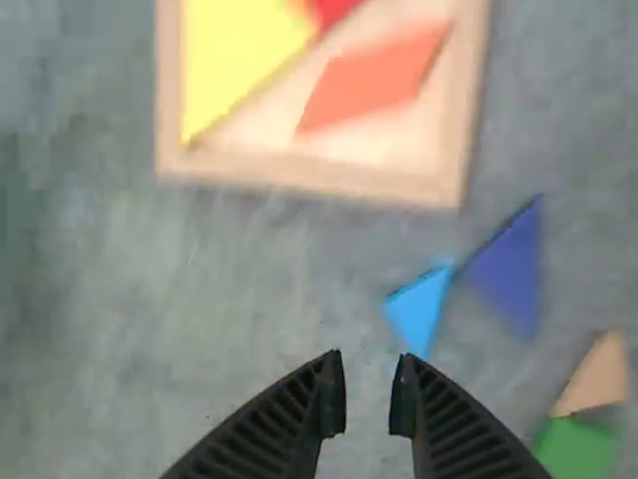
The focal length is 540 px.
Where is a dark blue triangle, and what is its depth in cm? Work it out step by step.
Location: (510, 271)
Opposite edges: (465, 268), (539, 268)
Size in pixels = 539 − 465 = 74 px
True size ≈ 3.2 cm
Distance from the camera = focal length × true size ÷ size in pixels = 540 × 3.2 ÷ 74 = 23.4 cm
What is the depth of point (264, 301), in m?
0.24
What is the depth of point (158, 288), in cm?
24.1
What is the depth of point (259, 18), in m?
0.21
